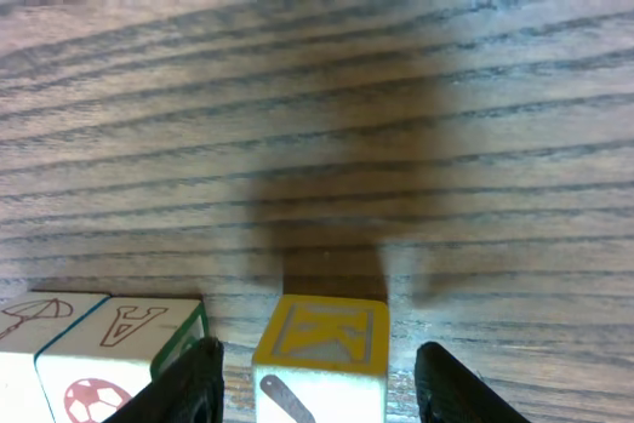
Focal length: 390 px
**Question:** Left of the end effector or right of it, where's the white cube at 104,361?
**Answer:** left

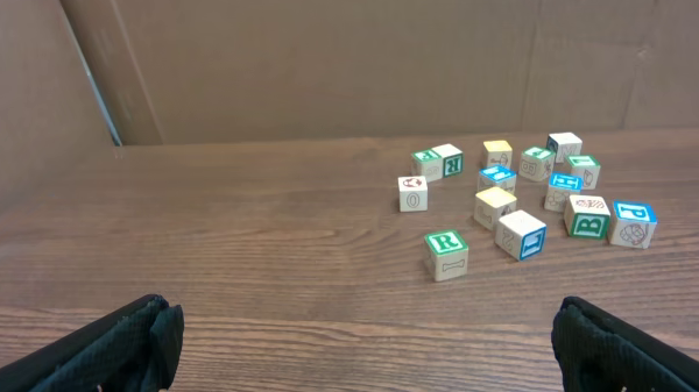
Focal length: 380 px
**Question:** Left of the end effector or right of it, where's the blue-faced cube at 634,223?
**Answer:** right

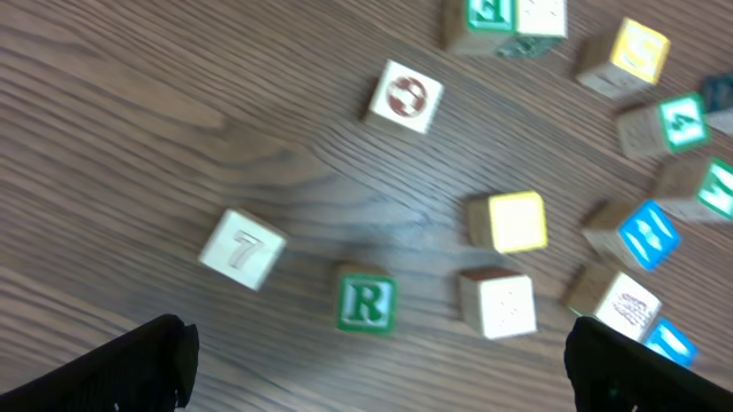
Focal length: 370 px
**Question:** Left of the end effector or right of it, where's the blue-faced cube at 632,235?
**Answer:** right

